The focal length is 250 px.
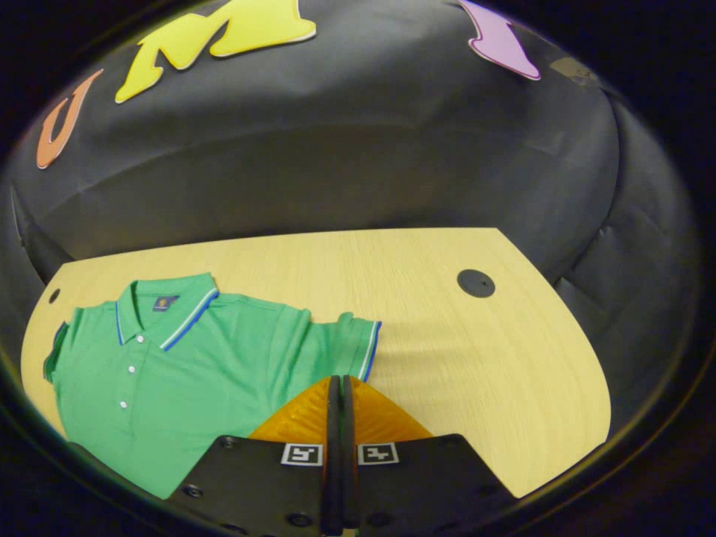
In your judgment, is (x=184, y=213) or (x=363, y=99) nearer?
(x=363, y=99)

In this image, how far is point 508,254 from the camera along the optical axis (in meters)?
0.358

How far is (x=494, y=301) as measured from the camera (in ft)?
0.886

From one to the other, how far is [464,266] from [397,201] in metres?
0.159

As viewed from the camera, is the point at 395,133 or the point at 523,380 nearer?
the point at 523,380

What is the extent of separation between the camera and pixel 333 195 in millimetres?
352

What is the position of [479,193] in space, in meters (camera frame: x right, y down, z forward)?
(0.223, -0.155, 0.378)

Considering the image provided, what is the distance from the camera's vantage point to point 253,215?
35.4cm

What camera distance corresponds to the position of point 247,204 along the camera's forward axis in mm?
337

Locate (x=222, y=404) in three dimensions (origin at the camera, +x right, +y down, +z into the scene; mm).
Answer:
(-117, 137, 153)

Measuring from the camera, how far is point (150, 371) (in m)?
0.155

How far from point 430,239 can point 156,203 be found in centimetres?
47.6

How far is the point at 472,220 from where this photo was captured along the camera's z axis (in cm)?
42.3

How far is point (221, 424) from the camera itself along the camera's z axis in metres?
0.136

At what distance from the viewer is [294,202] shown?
1.151 ft

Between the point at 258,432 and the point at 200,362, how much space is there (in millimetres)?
167

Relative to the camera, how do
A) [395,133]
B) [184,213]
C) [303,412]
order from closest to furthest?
1. [303,412]
2. [395,133]
3. [184,213]

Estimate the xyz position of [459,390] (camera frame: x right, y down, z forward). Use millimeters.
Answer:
(94, 123, 176)

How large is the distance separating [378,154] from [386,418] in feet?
1.130

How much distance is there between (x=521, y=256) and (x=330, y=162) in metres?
0.365

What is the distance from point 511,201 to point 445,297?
11.99 inches

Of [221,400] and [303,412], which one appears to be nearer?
[303,412]

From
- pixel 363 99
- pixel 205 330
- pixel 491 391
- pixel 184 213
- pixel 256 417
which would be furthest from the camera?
pixel 184 213
